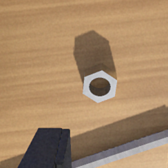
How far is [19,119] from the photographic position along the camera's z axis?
0.809 feet

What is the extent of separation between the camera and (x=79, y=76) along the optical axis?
0.767ft

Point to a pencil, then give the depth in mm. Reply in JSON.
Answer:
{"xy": [123, 151], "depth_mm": 247}

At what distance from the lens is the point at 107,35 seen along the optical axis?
0.730 feet

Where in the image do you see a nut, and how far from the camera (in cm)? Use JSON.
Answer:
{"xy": [100, 92], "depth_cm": 23.2}

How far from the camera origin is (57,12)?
0.218 m

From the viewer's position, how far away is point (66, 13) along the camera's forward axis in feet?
0.715

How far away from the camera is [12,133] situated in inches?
9.88

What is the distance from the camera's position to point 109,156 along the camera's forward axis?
248 millimetres
